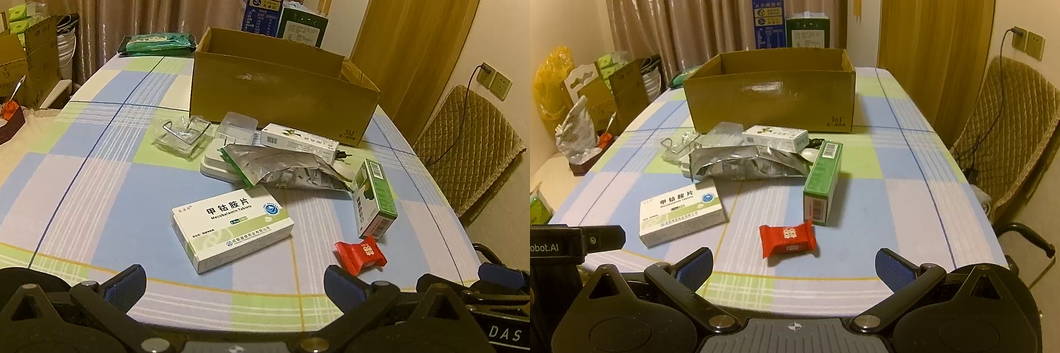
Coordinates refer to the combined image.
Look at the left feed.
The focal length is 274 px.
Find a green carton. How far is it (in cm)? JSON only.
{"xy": [374, 198], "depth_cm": 31.8}
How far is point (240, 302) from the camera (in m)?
0.251
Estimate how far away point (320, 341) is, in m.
0.060
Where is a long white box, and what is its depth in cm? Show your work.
Pixel: (297, 139)
Opposite edges: (260, 131), (336, 153)
Size in pixels = sqrt((336 - 260)^2 + (153 - 131)^2) = 79 px
True size ≈ 12.5 cm
Distance from the camera = focal length * true size / size in pixels = 274 * 12.5 / 79 = 43.4 cm
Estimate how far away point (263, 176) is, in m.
0.303
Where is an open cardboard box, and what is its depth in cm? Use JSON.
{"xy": [283, 93], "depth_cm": 42.2}
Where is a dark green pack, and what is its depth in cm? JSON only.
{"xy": [157, 43], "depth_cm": 63.8}
